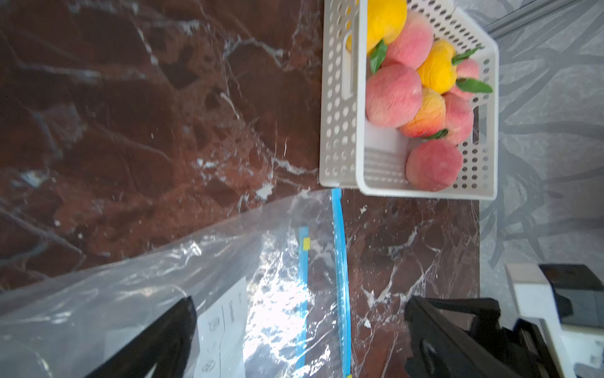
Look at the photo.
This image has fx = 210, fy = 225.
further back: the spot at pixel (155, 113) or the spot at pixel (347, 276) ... spot at pixel (347, 276)
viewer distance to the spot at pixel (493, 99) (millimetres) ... 374
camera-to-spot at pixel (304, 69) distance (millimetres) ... 264
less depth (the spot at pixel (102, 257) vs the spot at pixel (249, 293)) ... spot at pixel (102, 257)
